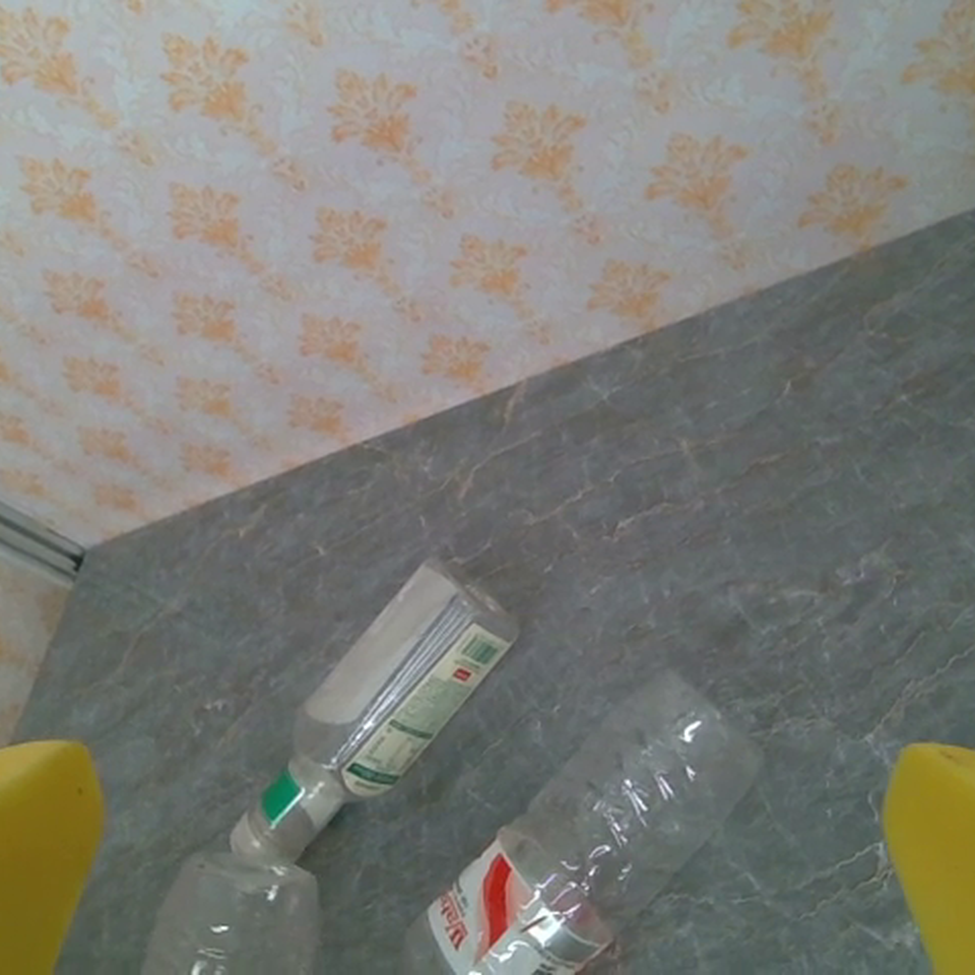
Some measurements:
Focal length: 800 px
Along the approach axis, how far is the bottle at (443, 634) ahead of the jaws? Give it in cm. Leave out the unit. 28.2
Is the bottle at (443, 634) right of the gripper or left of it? left
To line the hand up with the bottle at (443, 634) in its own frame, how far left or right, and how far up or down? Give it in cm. left: 2.5, then down: 19.1
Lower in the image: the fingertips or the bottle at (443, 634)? the fingertips
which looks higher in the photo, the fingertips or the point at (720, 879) the fingertips
